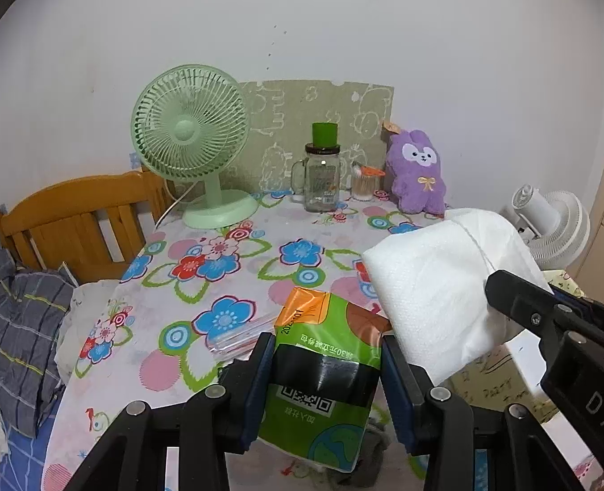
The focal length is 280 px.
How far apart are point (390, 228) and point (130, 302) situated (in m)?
0.485

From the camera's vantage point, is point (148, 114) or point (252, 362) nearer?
point (252, 362)

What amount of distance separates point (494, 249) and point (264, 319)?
256mm

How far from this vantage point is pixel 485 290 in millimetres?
110

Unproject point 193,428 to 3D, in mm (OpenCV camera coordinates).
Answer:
(-30, 47, 57)

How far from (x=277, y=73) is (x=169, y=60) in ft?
0.895

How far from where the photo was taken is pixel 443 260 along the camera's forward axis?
0.371 feet

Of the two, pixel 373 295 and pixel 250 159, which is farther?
pixel 250 159

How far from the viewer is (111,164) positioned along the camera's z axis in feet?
1.992

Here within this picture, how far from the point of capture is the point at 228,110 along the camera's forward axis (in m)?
0.400

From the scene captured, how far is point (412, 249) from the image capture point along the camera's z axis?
0.379ft

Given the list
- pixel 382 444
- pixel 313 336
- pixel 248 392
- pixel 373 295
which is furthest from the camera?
pixel 373 295

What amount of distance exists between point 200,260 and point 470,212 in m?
0.414

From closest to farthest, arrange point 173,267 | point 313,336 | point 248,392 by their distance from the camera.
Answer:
point 248,392
point 313,336
point 173,267

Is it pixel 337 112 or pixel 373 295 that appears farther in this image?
pixel 337 112

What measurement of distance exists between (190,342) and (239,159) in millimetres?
485

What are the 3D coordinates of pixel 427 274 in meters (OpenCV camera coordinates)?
(0.055, 0.012, 0.112)

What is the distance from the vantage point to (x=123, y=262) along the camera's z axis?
2.470ft

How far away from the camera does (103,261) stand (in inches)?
28.93

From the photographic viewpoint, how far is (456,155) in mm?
659

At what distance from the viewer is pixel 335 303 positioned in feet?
0.388

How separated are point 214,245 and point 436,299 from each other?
0.431m

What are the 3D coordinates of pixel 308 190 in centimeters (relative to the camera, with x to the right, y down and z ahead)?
(1.2, -11.4, 56.6)
